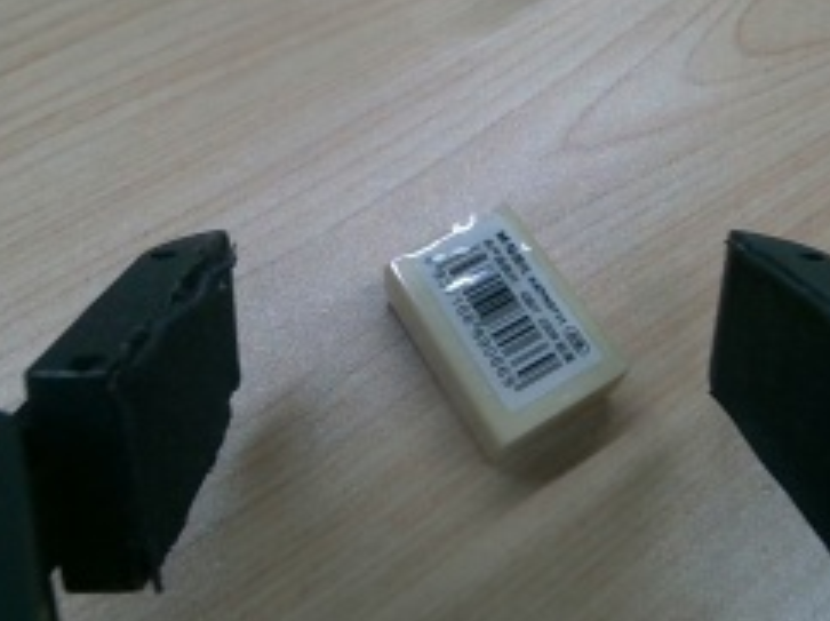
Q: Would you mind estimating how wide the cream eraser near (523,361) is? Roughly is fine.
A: I'd say 2 centimeters.
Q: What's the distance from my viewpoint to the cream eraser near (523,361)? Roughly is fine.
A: Looks like 11 centimeters.
